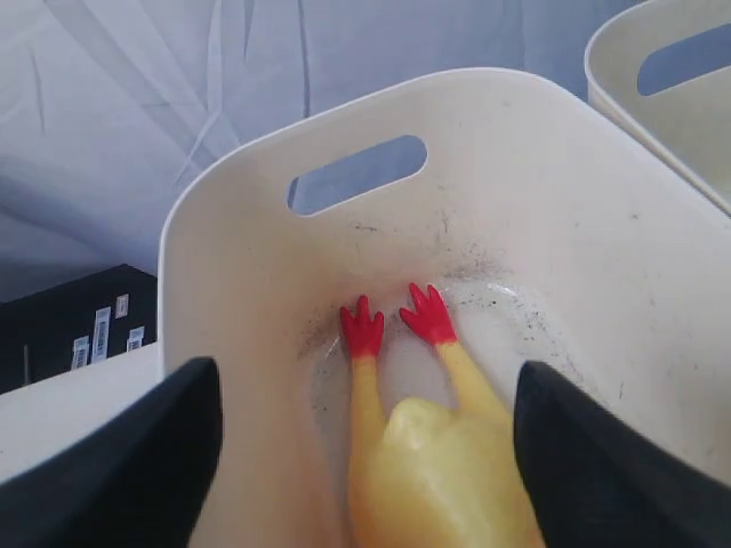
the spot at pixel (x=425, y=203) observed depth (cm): 31.0
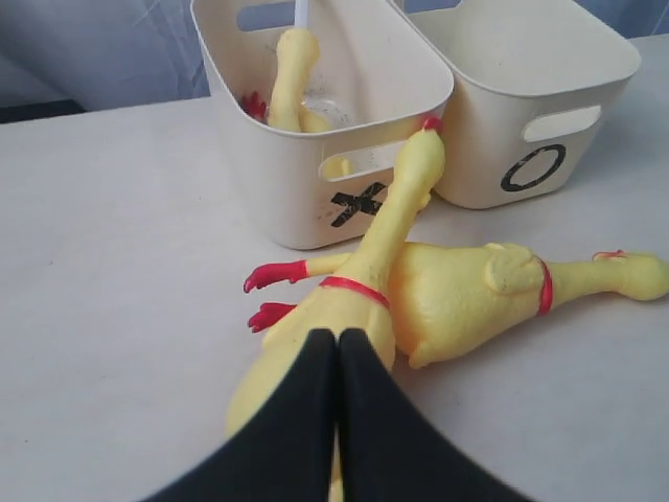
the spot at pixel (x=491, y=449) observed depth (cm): 36.4
